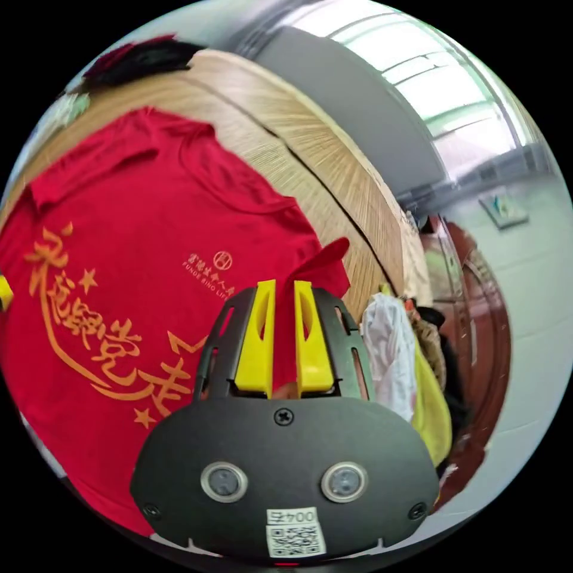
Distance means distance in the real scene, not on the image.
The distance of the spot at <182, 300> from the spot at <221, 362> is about 12.9 cm.
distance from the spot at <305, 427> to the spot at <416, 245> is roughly 141.8 cm
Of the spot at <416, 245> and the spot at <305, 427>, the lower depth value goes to the spot at <305, 427>.
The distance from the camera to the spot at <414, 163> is 109.9 cm.
